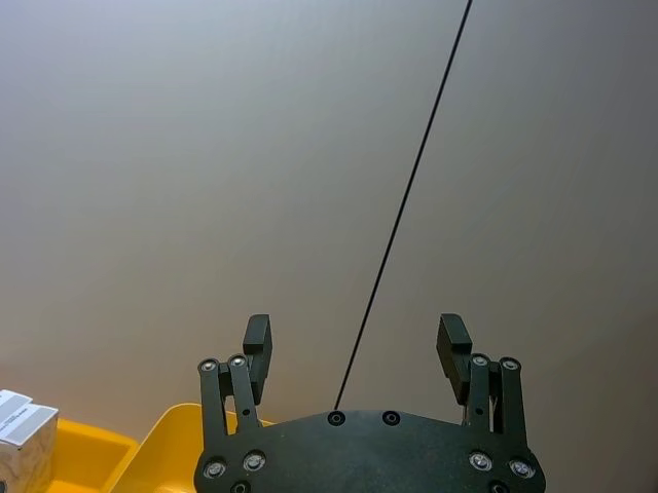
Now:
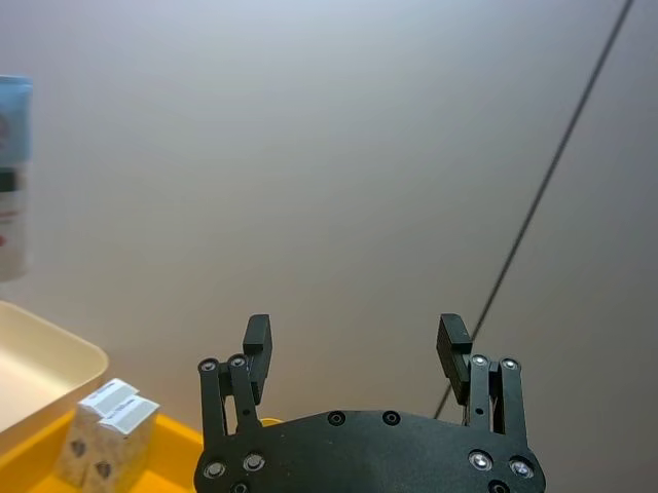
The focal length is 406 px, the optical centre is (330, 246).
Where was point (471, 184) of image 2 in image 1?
[356, 152]
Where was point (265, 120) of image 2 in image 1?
[144, 99]
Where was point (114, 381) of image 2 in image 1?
[3, 392]
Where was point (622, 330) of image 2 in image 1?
[497, 273]
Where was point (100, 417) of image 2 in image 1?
out of view
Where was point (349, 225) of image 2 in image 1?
[243, 201]
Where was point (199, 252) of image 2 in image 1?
[89, 243]
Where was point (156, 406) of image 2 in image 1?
[55, 411]
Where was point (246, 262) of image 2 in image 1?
[141, 249]
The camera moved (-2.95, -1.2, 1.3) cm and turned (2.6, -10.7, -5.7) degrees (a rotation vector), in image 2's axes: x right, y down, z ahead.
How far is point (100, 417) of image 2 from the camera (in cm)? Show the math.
Match in image 1: out of view, so can't triangulate
Estimated depth ≈ 42.8 cm
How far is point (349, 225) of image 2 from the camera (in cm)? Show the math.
Match in image 1: (243, 201)
Lens distortion: small
Corrected for the turn = (243, 201) rotated by (-2.6, 10.7, 5.7) degrees = (324, 216)
Disparity in x = 324 - 349 = -25 px
Pixels from centre = 324 - 330 = -6 px
Depth = (focal length · move right - pixels from centre · move ahead) / disparity = (406 · (-2.95) - (-6) · 1.3) / (-25) = (-1197.7 - (-7.8)) / (-25) = -1189.9 / (-25) = 47.6 cm
